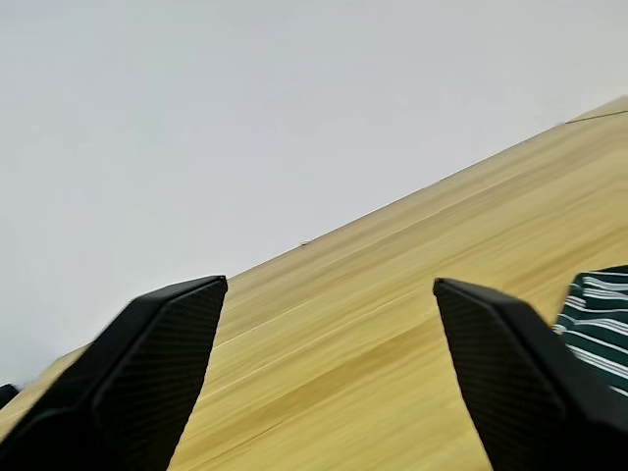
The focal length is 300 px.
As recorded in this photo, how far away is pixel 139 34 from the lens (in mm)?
570

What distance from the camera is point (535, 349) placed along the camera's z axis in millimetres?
55

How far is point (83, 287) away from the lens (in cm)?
68.8

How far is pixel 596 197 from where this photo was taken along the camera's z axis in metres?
0.447

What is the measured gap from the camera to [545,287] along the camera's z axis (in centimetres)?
32.2

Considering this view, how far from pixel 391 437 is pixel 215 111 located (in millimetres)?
673

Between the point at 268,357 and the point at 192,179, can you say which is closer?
the point at 268,357

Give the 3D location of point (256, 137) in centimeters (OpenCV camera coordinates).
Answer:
(-14.0, -26.8, 68.0)

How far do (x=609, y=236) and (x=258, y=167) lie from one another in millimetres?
627

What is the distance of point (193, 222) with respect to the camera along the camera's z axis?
2.299ft

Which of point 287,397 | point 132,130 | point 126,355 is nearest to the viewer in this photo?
point 126,355

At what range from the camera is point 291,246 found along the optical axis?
77.6 cm

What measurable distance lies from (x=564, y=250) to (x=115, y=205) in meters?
0.808

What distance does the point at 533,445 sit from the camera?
0.053m

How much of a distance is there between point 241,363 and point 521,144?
2.993ft

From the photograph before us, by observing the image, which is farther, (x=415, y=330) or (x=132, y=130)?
(x=132, y=130)

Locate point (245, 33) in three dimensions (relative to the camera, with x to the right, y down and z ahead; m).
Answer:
(-0.148, -0.456, 0.613)

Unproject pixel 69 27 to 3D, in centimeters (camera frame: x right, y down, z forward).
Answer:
(-46.1, -42.2, 53.8)

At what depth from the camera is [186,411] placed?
2.94 inches

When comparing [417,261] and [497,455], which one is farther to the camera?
[417,261]

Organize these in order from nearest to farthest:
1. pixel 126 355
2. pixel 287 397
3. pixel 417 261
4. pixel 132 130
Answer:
pixel 126 355
pixel 287 397
pixel 417 261
pixel 132 130

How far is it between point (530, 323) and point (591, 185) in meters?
0.605

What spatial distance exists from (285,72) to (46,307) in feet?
2.500
